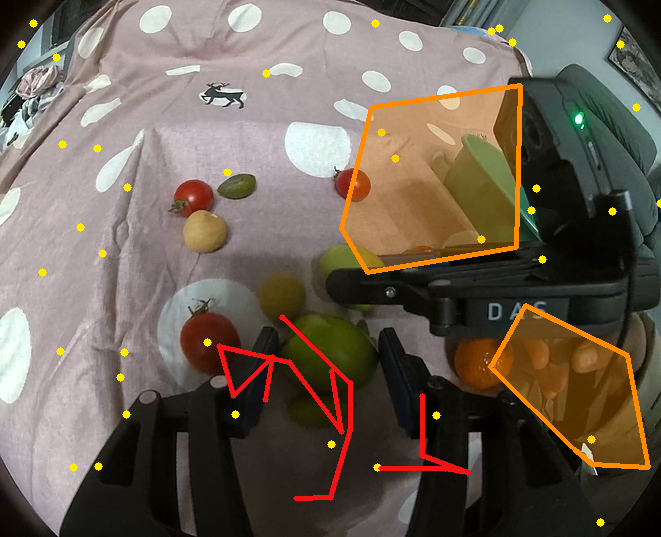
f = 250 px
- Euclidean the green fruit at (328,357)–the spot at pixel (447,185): 9.0 inches
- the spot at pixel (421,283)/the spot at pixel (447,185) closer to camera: the spot at pixel (421,283)
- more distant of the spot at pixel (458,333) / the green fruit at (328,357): the green fruit at (328,357)
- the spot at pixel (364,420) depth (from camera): 4.8 inches
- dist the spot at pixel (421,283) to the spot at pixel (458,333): 1.2 inches
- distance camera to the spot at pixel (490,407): 2.5 inches
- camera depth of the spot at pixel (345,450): 4.3 inches
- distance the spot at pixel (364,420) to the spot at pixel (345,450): 0.8 inches
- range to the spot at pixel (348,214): 8.1 inches
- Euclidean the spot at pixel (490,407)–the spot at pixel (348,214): 6.9 inches
